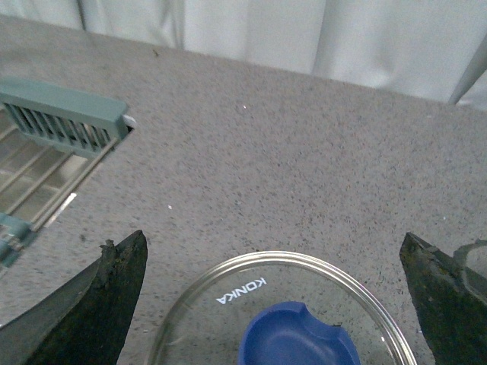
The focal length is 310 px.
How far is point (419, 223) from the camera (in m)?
0.262
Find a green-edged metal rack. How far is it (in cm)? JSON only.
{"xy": [53, 152], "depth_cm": 39.5}
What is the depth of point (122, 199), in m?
0.268
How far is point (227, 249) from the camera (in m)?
0.237
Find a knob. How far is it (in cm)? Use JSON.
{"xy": [297, 338], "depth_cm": 14.8}
